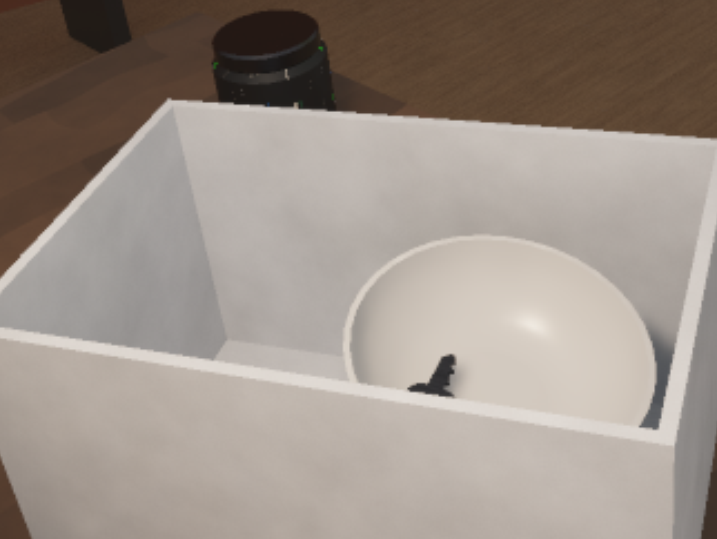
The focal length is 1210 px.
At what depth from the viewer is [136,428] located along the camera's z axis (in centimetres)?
51.7

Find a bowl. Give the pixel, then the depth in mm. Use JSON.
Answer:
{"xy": [504, 330], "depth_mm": 604}

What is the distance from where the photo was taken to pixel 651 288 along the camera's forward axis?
24.57 inches

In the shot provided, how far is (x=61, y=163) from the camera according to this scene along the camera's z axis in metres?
0.966

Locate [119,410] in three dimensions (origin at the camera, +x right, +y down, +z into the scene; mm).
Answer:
(-100, 59, 514)

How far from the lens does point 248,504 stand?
1.711 feet

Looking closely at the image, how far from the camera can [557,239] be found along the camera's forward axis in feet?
2.052

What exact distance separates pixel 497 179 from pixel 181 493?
22.0cm

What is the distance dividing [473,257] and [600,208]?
6.8cm

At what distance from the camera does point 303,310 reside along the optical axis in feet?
2.364

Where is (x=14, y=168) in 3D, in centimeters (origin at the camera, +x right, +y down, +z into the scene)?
(-27.6, -8.1, 96.9)

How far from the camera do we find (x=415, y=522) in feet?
1.609

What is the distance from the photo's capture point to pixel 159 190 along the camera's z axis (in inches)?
25.89
